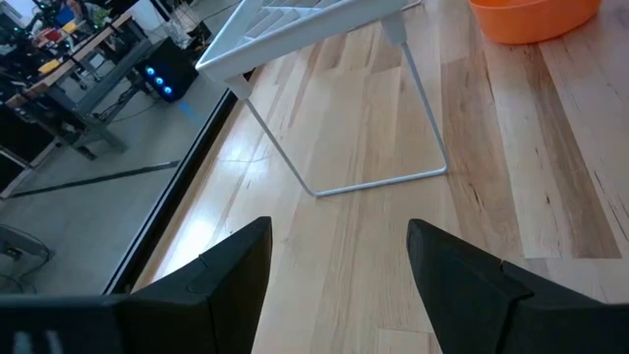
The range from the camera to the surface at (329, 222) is 0.9 ft.
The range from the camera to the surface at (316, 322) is 0.8 ft.
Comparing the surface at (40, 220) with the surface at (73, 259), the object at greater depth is the surface at (40, 220).
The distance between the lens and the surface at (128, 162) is 8.4 ft.
